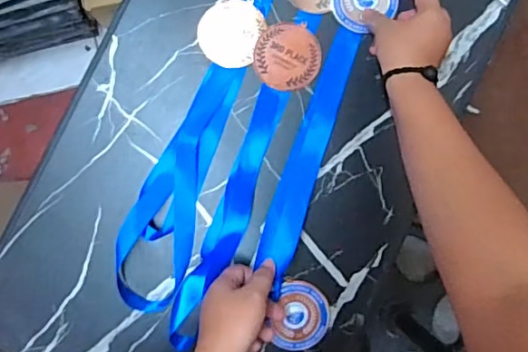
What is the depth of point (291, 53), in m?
0.591
